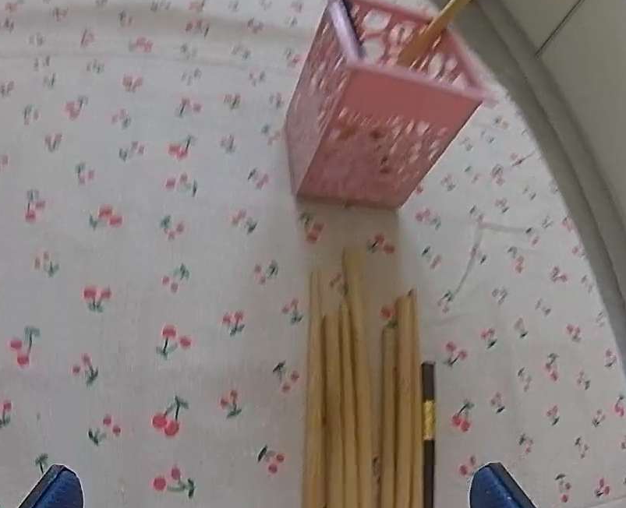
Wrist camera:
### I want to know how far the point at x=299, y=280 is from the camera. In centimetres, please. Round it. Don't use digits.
Twenty-five centimetres

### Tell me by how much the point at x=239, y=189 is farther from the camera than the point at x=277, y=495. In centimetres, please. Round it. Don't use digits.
Eight centimetres

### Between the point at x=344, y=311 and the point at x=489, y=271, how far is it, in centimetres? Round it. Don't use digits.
Twelve centimetres

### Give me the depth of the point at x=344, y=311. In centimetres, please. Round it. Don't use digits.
Twenty-five centimetres

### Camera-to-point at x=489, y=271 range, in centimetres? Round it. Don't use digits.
Thirty centimetres

